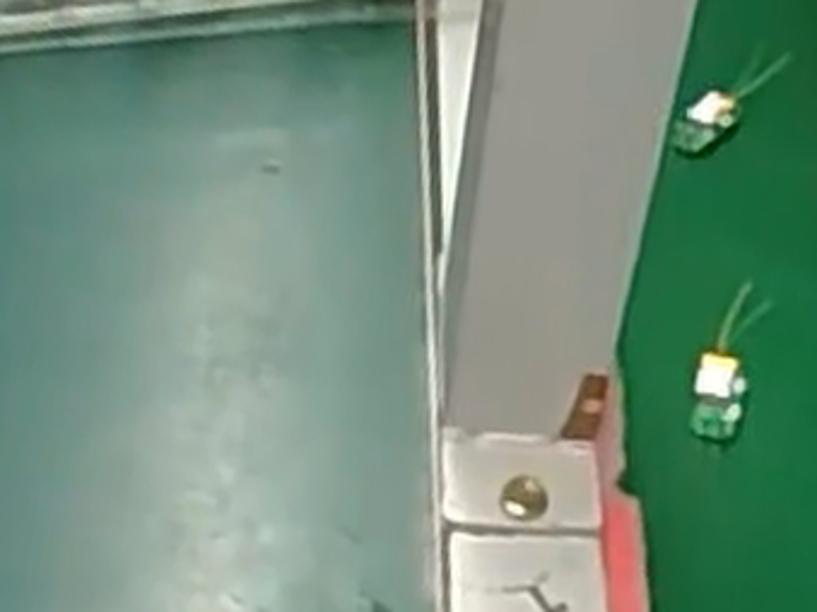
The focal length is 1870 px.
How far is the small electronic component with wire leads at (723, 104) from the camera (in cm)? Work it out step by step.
Edge pixels: (674, 151), (789, 51)
Actual span ≈ 4.9 cm
Span in the image = √((789 - 674)² + (151 - 51)²) = 152 px
Depth = focal length × actual span / span in the image = 1870 × 4.9 / 152 = 60.3 cm
